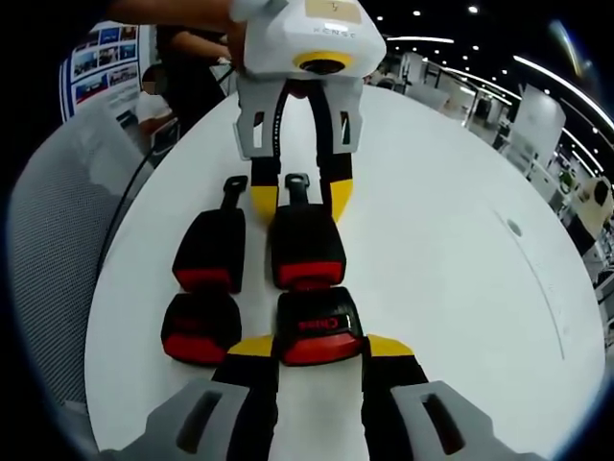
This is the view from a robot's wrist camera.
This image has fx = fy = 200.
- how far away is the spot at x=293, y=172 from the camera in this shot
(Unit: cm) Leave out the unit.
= 25.9
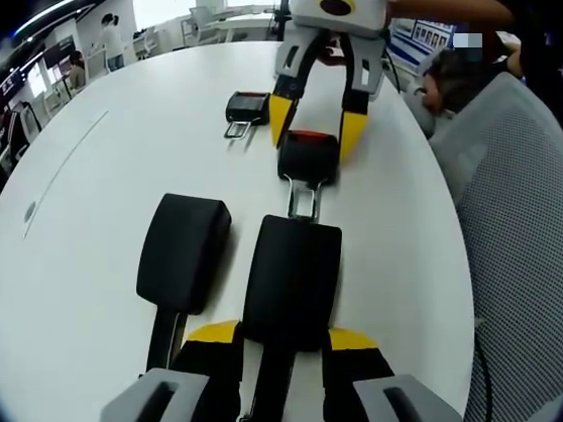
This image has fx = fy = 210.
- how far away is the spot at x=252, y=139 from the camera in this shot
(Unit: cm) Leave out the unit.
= 22.1
